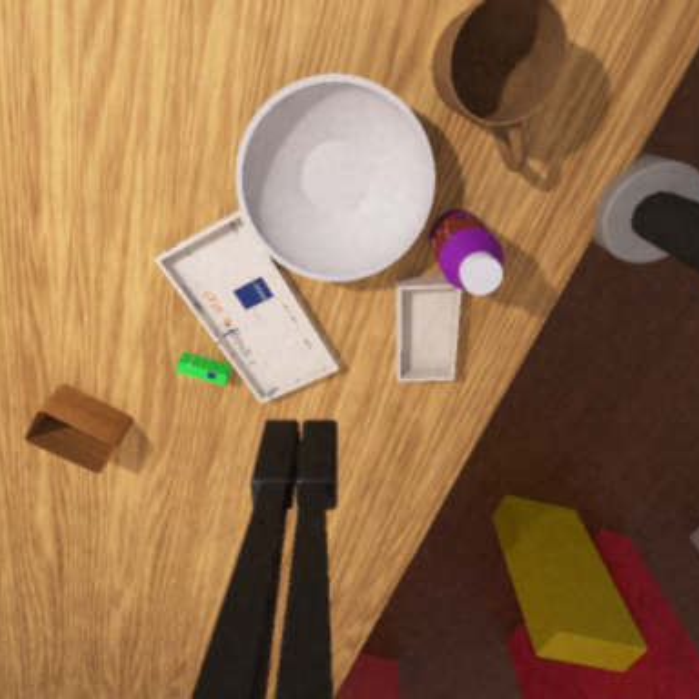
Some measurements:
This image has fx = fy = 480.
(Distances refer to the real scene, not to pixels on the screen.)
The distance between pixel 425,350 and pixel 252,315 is 188 millimeters.
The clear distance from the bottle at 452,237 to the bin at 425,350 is 15 millimeters.
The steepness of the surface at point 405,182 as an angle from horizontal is 41°.
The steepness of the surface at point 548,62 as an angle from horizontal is 90°.
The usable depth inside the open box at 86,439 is 48 millimeters.
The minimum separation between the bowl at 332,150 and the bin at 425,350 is 37 millimeters.
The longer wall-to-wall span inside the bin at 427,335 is 103 millimeters.
